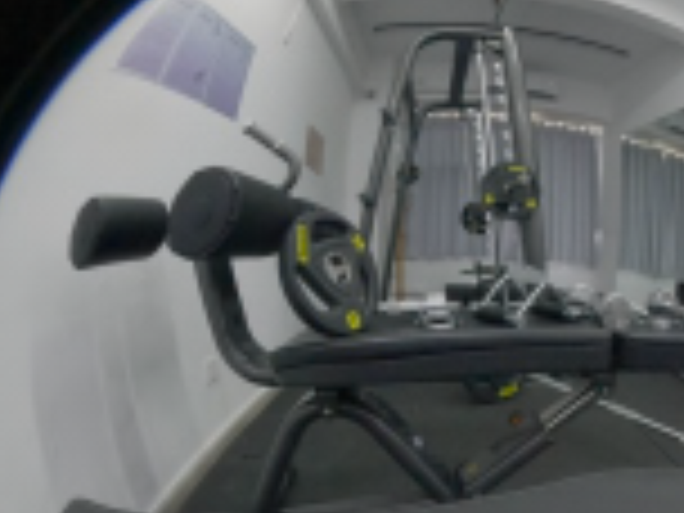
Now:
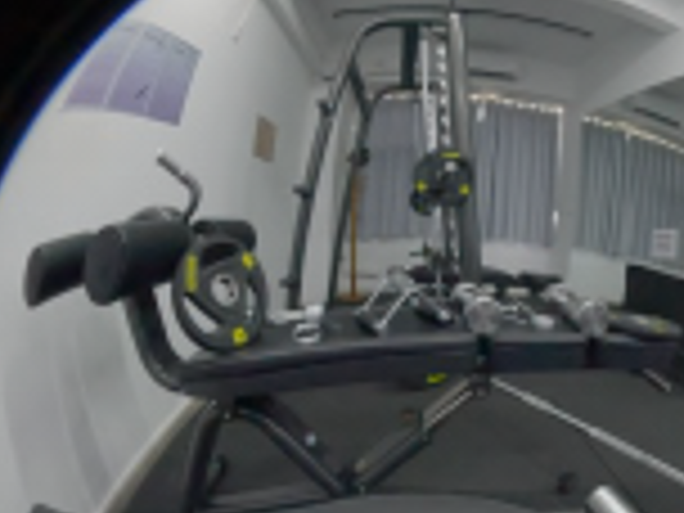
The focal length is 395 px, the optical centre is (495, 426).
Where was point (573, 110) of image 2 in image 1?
[612, 129]
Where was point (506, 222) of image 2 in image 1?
[551, 243]
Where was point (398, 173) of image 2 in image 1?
[443, 192]
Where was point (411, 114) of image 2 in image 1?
[456, 133]
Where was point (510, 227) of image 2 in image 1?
[555, 247]
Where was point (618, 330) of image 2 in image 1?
out of view
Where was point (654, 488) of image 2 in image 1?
out of view
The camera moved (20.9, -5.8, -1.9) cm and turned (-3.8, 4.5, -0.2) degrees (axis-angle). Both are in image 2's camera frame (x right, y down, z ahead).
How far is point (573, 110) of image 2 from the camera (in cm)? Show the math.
In image 1: (612, 129)
Lens distortion: too large to triangulate
Estimated depth ≈ 325.6 cm
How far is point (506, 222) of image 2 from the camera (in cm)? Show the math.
In image 1: (551, 243)
Lens distortion: too large to triangulate
Estimated depth ≈ 405.0 cm
